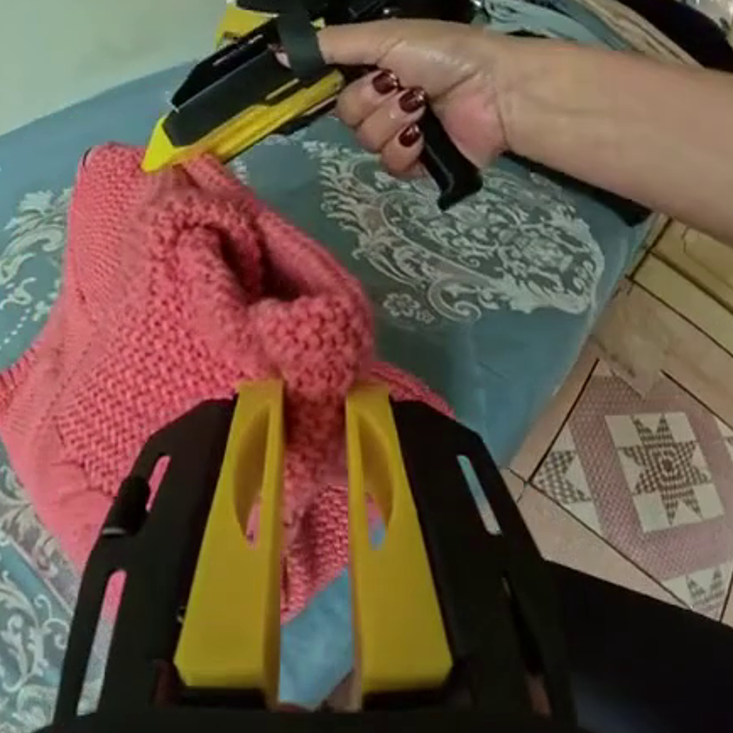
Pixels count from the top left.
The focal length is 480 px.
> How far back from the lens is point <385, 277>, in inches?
22.4 in
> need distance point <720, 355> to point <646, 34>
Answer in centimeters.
130.6 cm
